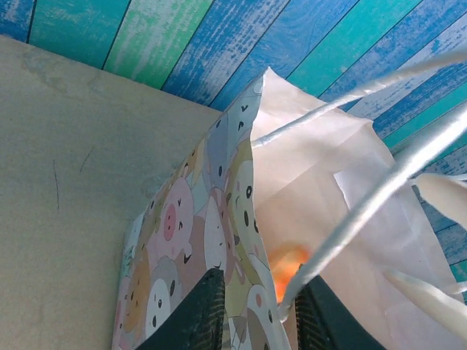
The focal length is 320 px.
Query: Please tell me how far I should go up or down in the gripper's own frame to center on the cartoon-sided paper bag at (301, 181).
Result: 69 millimeters down
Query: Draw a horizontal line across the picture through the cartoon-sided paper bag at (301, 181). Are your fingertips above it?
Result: no
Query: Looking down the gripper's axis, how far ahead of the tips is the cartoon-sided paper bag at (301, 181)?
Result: 191 millimeters
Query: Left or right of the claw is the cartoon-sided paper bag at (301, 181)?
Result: right
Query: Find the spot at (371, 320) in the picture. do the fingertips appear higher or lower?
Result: higher
